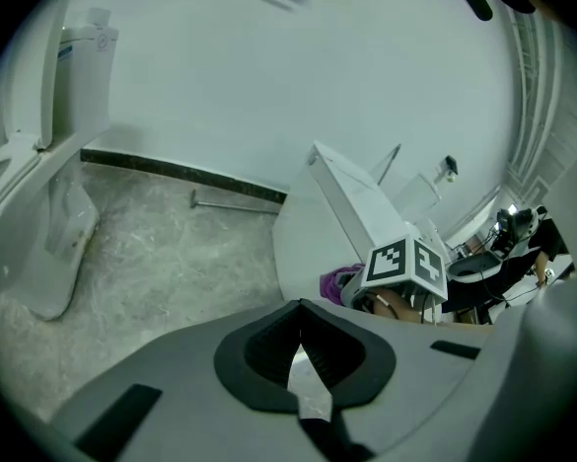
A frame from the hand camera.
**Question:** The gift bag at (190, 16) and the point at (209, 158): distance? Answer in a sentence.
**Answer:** I don't see the gift bag anywhere in the frame.

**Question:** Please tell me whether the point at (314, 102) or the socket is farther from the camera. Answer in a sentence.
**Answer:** The camera can't see the socket from here.

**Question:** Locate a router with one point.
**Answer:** I don't see the router anywhere in the frame.

**Question:** Locate the cloth and estimate the distance from the camera (inches).
**Answer:** (334, 282), 11.5 in

